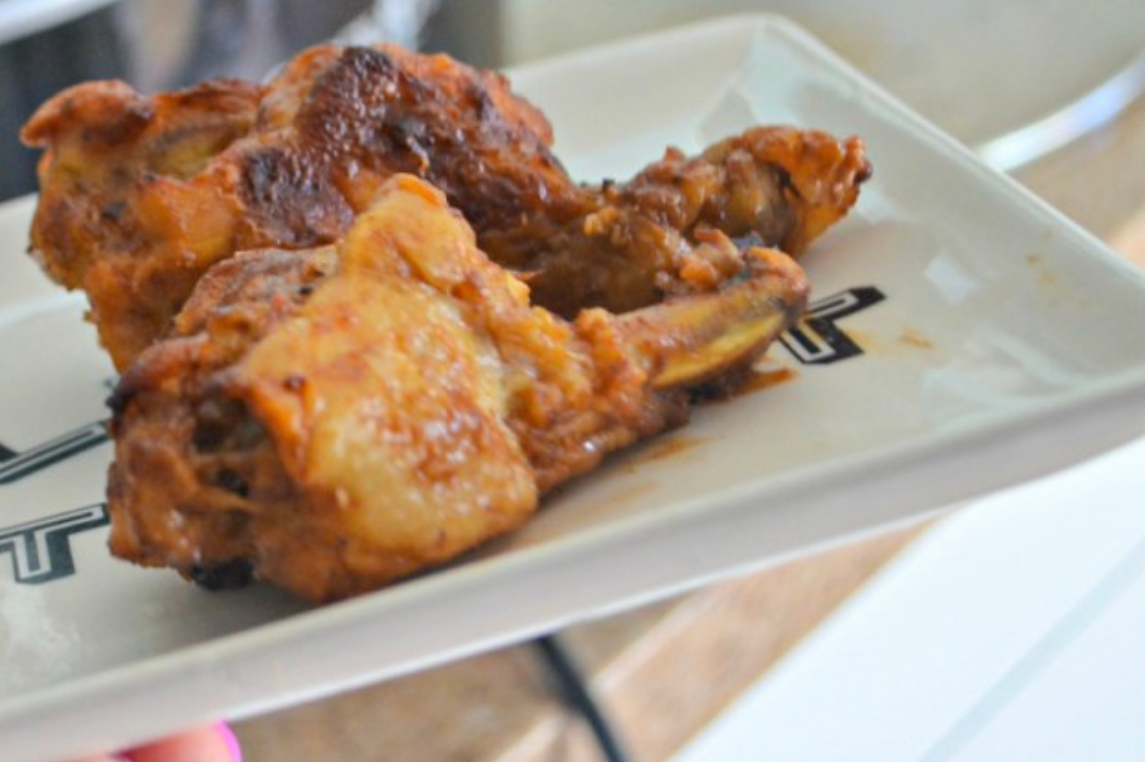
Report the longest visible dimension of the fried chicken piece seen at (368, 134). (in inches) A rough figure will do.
around 4 inches
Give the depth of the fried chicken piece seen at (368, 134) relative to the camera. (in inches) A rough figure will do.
The camera is 11 inches from the fried chicken piece seen at (368, 134).
